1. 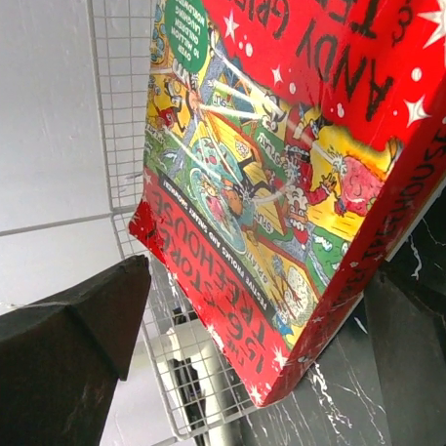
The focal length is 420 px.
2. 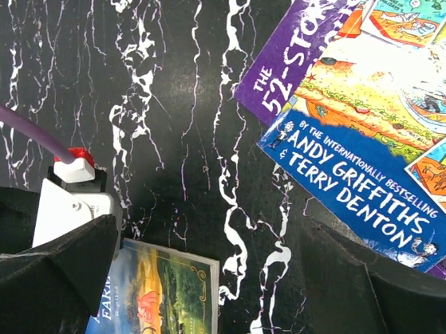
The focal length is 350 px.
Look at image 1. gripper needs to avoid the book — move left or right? left
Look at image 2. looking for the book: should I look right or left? left
